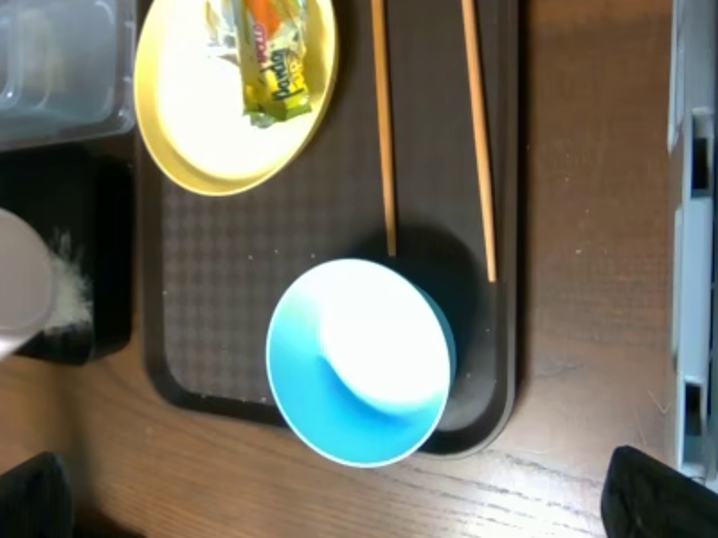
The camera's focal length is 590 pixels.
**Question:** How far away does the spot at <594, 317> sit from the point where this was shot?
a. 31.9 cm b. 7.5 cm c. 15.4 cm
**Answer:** a.

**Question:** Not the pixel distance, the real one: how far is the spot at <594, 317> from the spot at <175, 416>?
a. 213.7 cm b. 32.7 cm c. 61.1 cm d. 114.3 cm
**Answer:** b.

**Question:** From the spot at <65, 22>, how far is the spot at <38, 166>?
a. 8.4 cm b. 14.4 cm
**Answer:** b.

